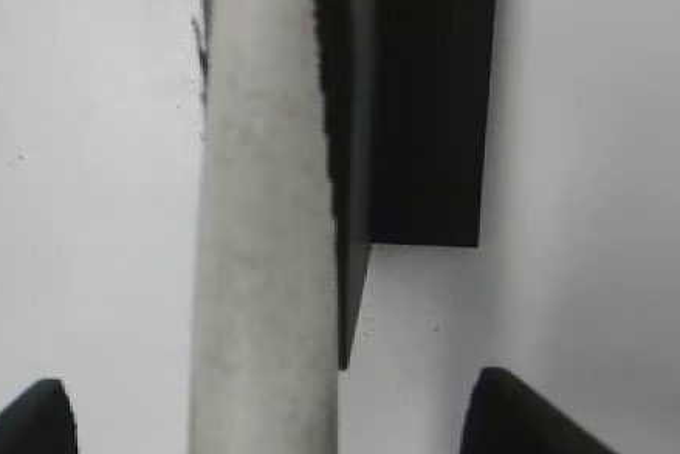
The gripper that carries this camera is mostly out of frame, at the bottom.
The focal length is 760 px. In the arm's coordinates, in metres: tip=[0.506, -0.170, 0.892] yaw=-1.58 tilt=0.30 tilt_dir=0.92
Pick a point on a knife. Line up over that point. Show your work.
Knife: at (257, 402)
Where the gripper would land: (271, 436)
Offset right in the picture: about 0.006 m
Offset up in the picture: about 0.020 m
Picture right, in the arm's axes = (cos(yaw), sin(yaw)) = (cos(-1.58), sin(-1.58)) = (-0.009, -1.000)
Picture up, in the arm's axes = (-sin(yaw), cos(yaw)) = (1.000, -0.009)
Move = offset right * picture right + offset up * picture up = 0.006 * (-0.009, -1.000) + 0.020 * (1.000, -0.009) = (0.020, -0.006) m
New position = tip + move = (0.506, -0.170) + (0.020, -0.006) = (0.526, -0.176) m
Length of the move = sqrt(0.020^2 + (-0.006)^2) = 0.021 m
Already lined up (within 0.02 m)? 0.021 >= 0.02, so no
